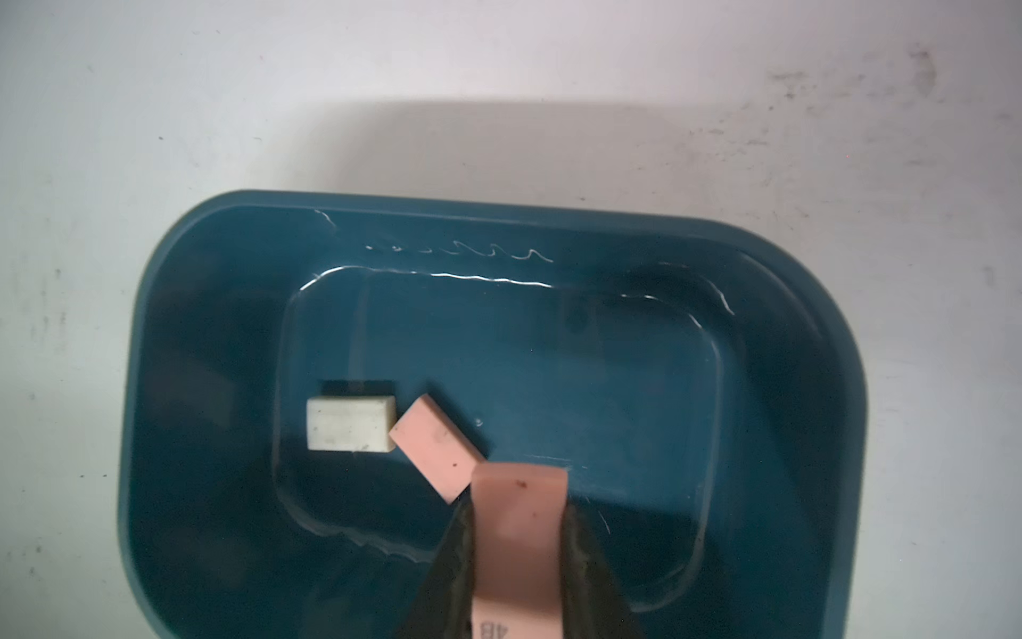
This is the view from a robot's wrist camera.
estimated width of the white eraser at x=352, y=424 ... 2.6cm
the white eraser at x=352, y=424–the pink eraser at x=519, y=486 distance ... 12.4cm
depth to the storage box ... 14.6cm
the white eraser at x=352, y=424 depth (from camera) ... 17.7cm
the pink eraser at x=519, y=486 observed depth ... 8.4cm
